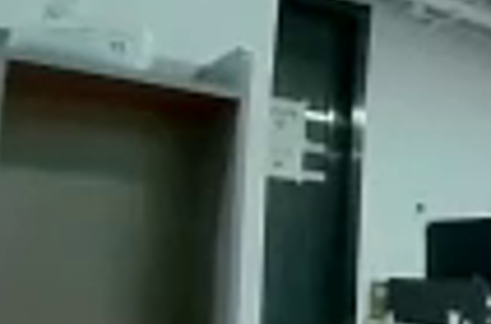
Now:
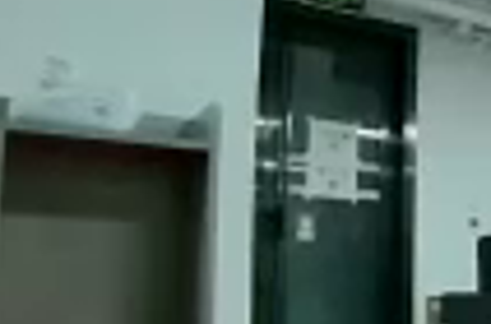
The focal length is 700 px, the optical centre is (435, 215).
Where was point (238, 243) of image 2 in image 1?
[257, 207]
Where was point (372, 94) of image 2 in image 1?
[321, 74]
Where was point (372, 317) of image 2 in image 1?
[315, 301]
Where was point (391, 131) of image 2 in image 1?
[339, 113]
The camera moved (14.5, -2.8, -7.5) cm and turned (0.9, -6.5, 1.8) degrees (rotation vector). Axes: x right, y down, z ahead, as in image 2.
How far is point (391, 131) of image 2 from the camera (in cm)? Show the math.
Match in image 1: (339, 113)
Lens distortion: small
Corrected for the turn = (339, 113) rotated by (-0.9, 6.5, -1.8) degrees = (416, 127)
Disparity in x = 416 − 391 = 25 px
Pixels from centre = 416 − 435 = -19 px
Depth = (focal length × move right − pixels from centre × move ahead) / disparity = (700 × 14.5 − (-19) × (-7.5)) / 25 = (10150 − 142.5) / 25 = 10007.5 / 25 = 400.3 cm
